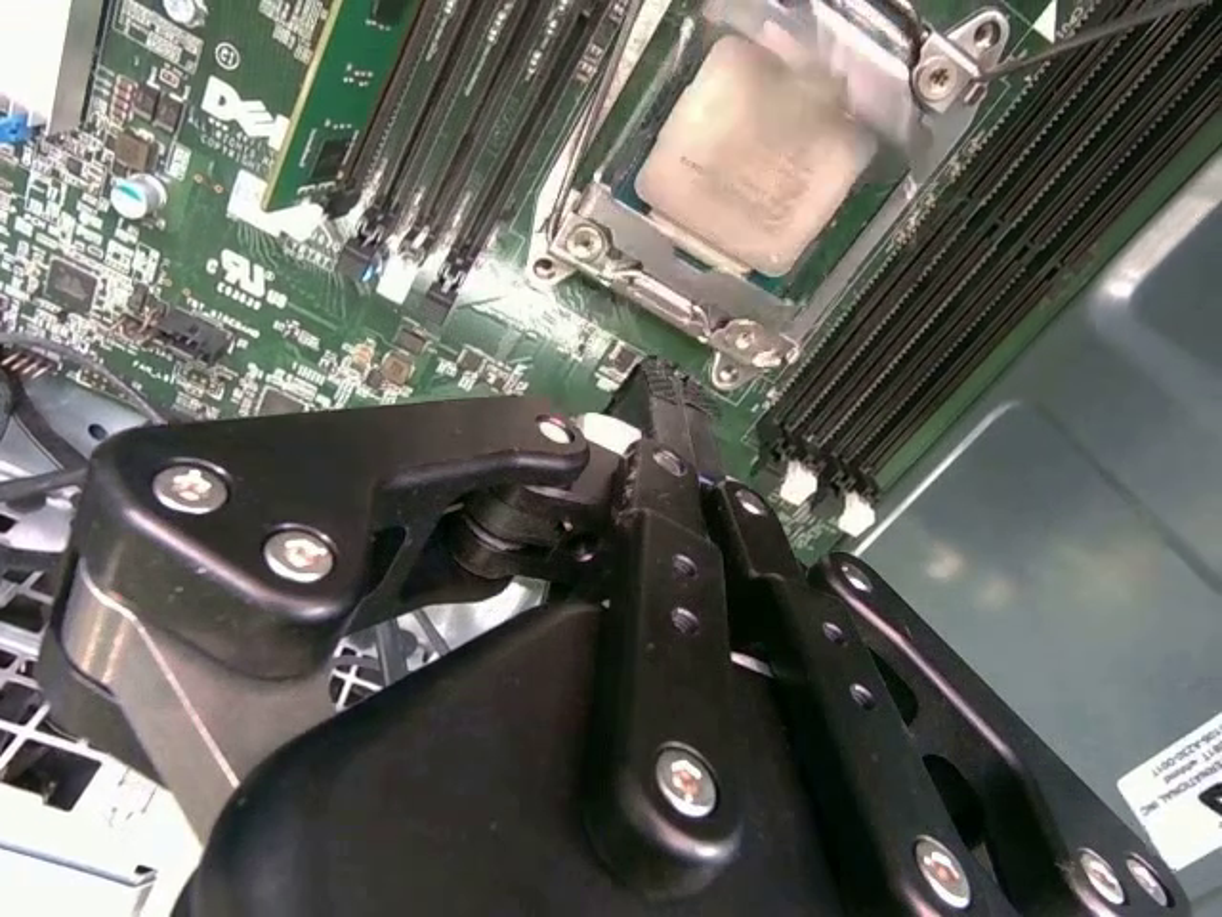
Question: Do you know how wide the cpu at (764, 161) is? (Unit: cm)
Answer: 4.3 cm

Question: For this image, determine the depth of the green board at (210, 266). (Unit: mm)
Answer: 189 mm

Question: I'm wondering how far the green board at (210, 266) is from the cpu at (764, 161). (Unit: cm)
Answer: 13.7 cm

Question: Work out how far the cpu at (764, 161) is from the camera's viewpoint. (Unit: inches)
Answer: 6.5 in

